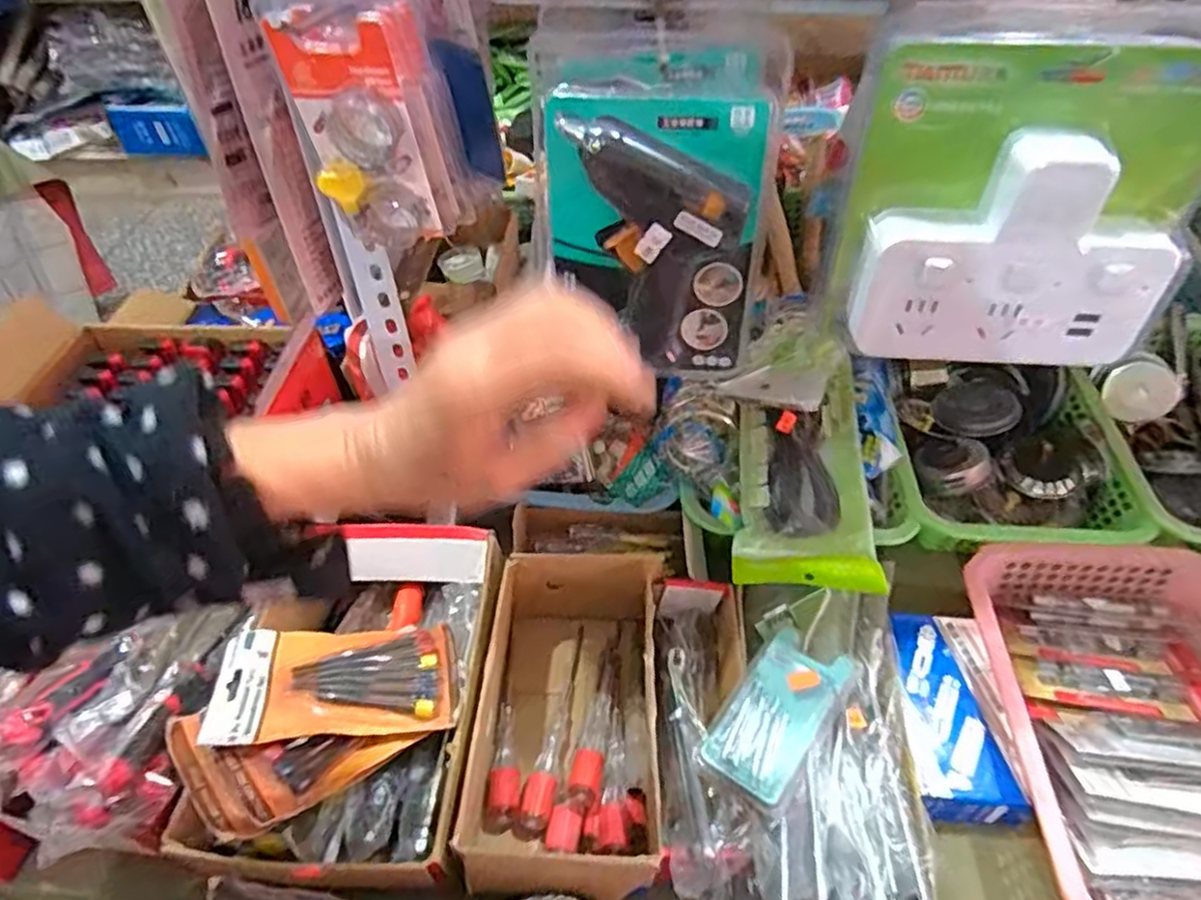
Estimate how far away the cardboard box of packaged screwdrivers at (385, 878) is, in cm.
54.5
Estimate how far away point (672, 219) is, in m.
0.381
